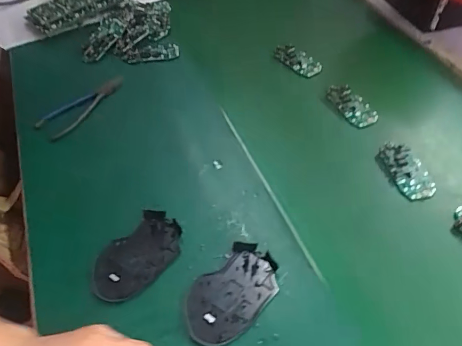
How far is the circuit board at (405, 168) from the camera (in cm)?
55.6
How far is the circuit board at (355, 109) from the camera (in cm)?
64.0
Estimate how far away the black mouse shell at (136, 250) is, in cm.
46.9
